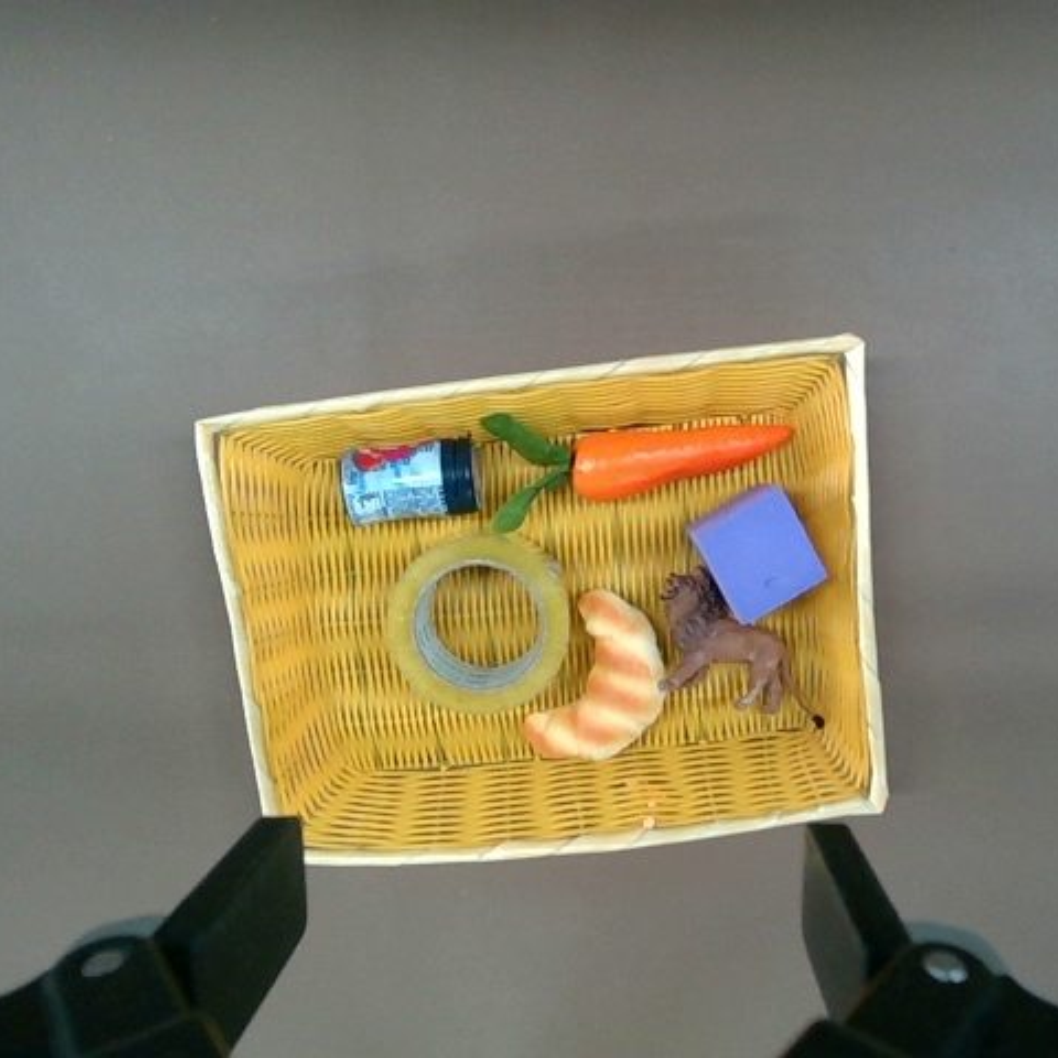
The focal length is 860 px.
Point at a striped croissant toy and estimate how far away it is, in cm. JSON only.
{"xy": [620, 704], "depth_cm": 54.3}
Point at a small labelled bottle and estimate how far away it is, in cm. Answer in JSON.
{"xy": [428, 479], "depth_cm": 51.2}
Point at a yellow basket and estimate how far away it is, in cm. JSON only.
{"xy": [389, 776], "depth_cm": 58.4}
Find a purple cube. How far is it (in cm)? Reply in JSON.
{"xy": [752, 541], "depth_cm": 51.3}
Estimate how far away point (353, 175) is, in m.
0.542
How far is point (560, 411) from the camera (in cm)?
52.5
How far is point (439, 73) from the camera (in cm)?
53.6
